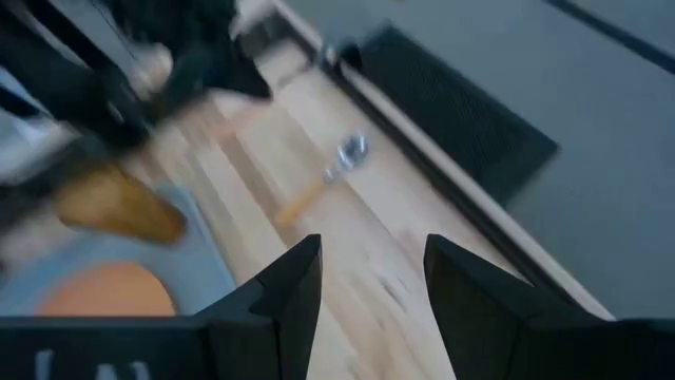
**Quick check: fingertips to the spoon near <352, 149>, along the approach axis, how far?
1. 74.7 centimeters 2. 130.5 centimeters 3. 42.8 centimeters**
3

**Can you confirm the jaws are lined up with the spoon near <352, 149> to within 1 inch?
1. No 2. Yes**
1

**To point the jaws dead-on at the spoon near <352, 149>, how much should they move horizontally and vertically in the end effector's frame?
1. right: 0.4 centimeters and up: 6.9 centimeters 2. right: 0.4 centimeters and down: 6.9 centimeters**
2

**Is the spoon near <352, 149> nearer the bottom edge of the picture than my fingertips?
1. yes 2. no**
2

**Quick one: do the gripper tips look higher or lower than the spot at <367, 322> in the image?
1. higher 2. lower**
1

